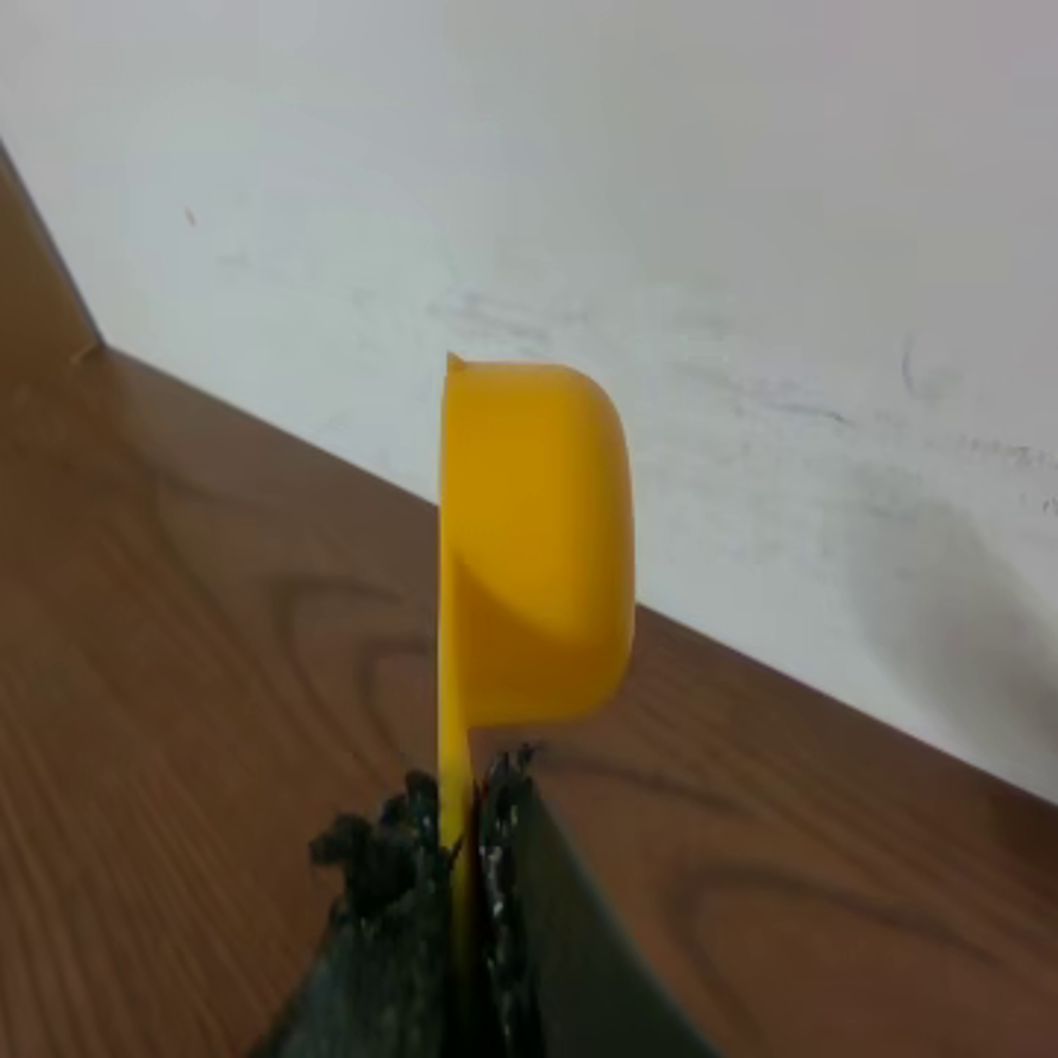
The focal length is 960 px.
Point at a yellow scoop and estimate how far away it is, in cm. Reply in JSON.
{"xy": [536, 459], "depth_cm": 10.0}
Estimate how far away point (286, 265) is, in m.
0.553
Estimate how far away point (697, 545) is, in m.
0.404
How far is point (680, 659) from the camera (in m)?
0.433
